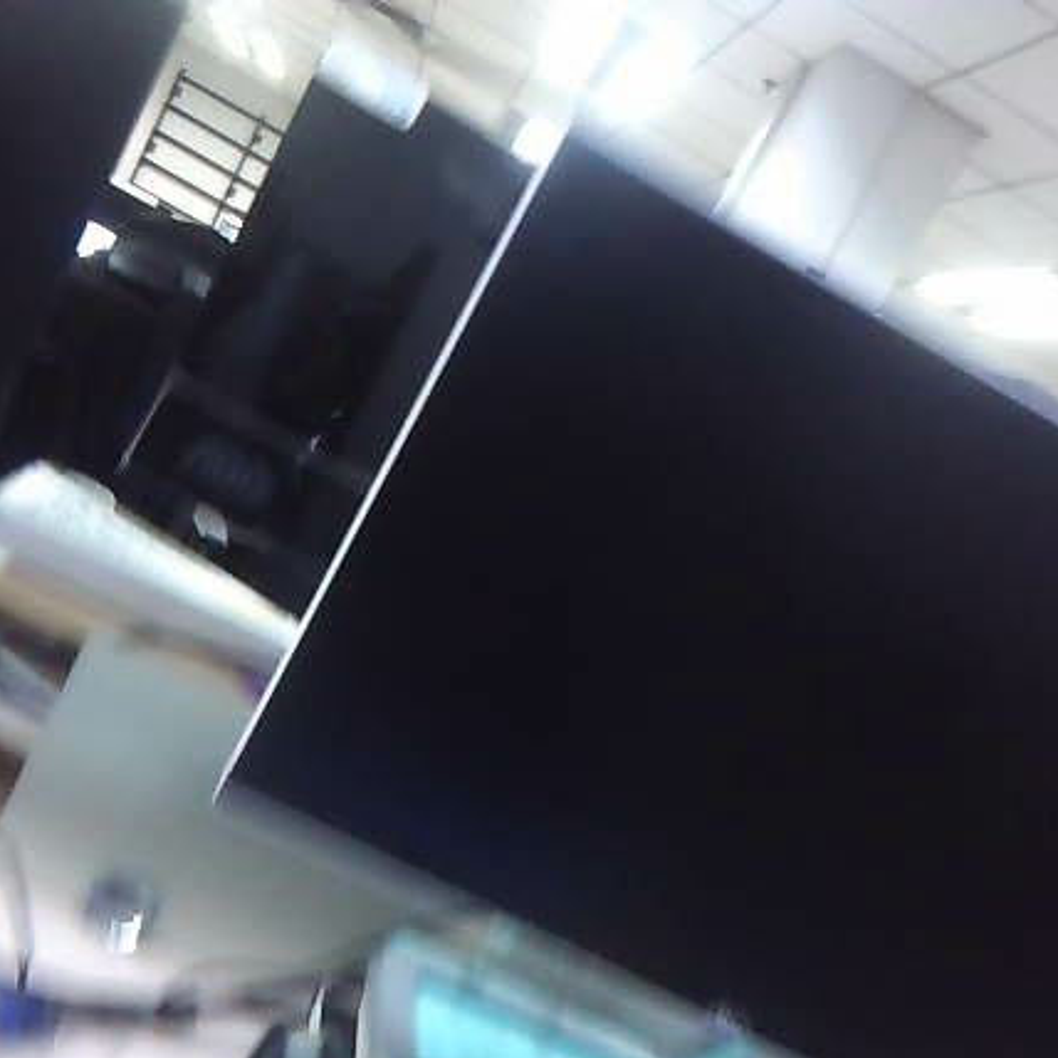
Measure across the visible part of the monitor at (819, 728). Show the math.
Real size ≈ 30.4 cm
Edge pixels: (693, 1002), (981, 378)
Apparent size = sqrt((981 - 693)^2 + (1002 - 378)^2) = 687 px
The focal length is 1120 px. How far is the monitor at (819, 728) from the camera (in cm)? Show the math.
Distance from the camera = focal length * real size / apparent size = 1120 * 30.4 / 687 = 49.6 cm
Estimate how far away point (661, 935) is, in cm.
51.9
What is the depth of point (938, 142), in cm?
379.6
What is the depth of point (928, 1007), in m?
0.53
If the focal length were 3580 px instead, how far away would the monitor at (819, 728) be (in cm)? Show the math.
Distance from the camera = focal length * real size / apparent size = 3580 * 30.4 / 687 = 158.4 cm
